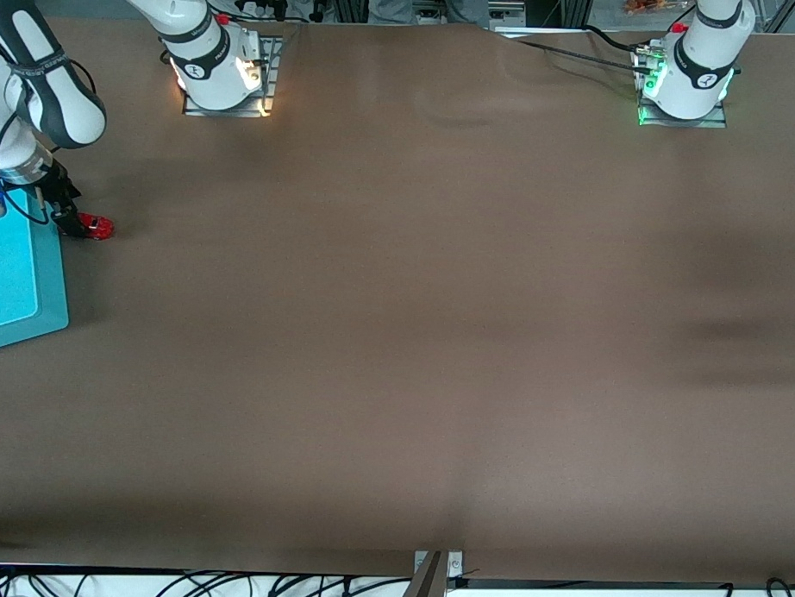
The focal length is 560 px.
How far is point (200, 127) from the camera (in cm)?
124.5
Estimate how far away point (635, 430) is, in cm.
103.1
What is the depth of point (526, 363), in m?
1.07
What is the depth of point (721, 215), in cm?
116.9
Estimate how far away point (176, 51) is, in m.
1.11
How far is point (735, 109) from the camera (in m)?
1.25
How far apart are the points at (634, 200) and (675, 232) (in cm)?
10.7
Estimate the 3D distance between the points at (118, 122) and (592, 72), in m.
1.07
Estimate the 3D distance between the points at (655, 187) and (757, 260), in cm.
25.1
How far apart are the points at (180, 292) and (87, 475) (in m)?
0.37
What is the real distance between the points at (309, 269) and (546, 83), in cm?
66.6
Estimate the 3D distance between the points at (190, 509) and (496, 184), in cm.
85.5
